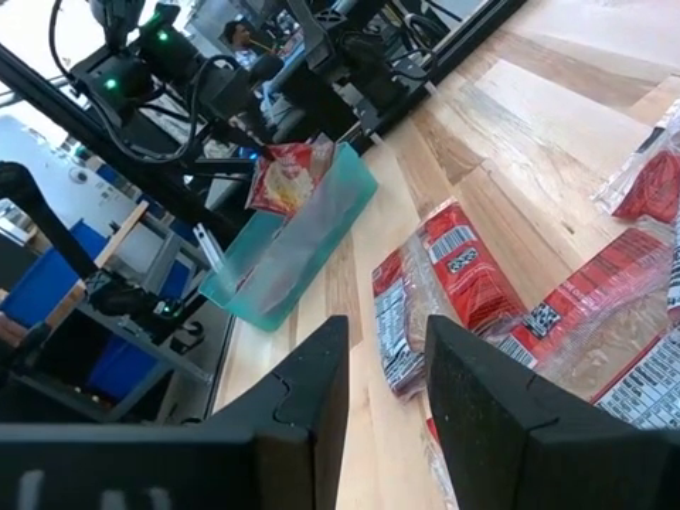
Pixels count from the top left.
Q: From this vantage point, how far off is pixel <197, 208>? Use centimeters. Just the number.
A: 78.7
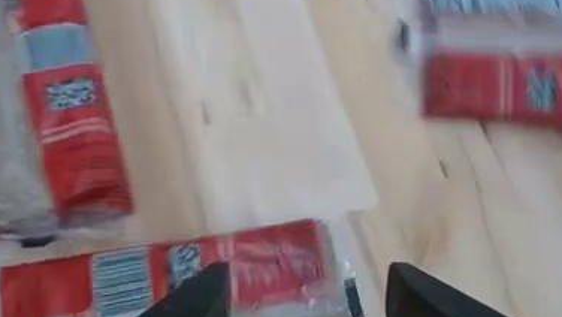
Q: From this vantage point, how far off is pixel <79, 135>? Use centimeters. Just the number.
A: 24.8
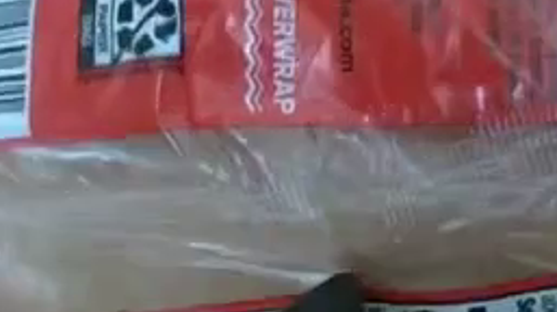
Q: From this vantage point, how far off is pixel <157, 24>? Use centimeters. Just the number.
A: 10.6
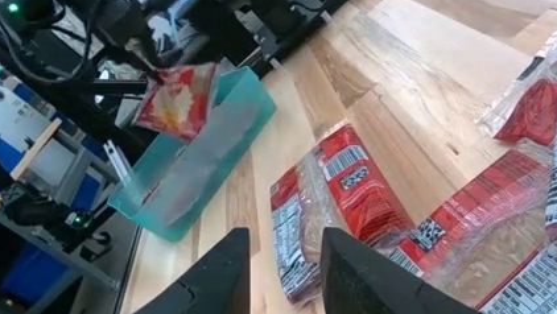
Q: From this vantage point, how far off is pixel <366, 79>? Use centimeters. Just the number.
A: 47.6
